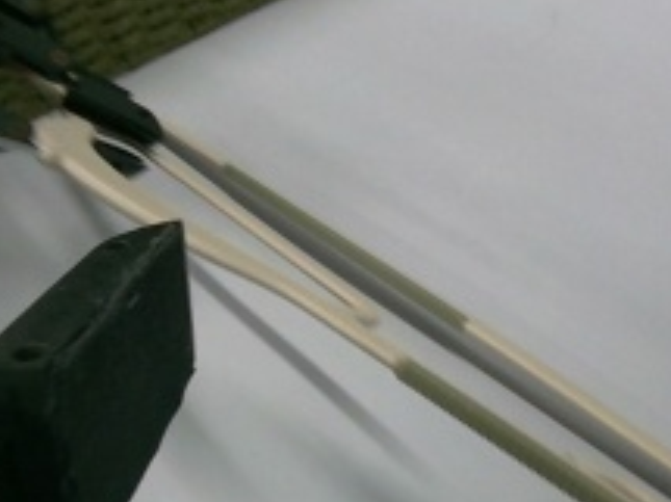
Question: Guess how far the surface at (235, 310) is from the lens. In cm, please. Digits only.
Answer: 27.6

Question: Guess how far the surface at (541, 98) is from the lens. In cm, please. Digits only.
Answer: 33.7

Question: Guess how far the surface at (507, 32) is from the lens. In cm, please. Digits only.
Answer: 38.8

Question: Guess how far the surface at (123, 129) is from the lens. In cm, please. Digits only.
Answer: 27.7

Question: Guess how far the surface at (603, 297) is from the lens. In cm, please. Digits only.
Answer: 24.3

